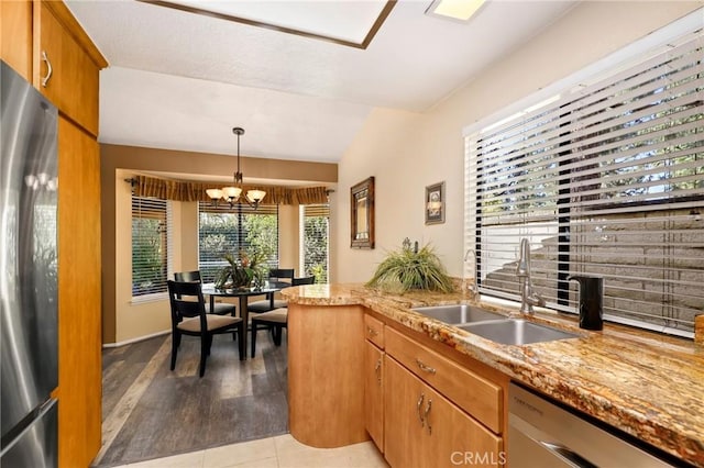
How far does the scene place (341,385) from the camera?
2.09 metres

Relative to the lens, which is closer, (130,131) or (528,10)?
(528,10)

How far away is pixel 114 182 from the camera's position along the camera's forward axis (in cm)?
411

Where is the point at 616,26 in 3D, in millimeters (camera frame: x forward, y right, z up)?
(1360, 1087, 852)

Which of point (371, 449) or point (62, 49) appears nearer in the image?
point (62, 49)

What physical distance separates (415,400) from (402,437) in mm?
276

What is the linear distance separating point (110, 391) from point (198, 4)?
3.10 meters

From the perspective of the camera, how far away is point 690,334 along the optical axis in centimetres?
114

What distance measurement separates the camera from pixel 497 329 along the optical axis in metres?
1.58

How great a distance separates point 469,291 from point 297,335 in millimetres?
1155

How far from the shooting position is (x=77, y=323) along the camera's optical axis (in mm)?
1657

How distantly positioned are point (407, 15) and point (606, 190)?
1178 millimetres

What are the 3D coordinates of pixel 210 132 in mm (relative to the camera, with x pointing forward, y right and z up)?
(3984, -1702, 1225)

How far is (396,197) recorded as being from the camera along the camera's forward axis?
317 cm

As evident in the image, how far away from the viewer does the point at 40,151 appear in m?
1.17

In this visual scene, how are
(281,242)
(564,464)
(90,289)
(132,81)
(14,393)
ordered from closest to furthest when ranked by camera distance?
(564,464)
(14,393)
(90,289)
(132,81)
(281,242)

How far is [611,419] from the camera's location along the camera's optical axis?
2.30 feet

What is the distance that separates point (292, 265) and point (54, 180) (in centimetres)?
423

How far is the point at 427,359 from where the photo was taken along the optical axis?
1.44 meters

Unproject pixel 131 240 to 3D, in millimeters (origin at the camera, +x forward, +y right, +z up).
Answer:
(4352, -2900, -80)

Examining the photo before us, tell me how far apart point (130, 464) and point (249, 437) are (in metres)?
0.66

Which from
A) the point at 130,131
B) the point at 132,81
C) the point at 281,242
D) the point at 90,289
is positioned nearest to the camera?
the point at 90,289

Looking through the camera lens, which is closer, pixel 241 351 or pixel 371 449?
pixel 371 449
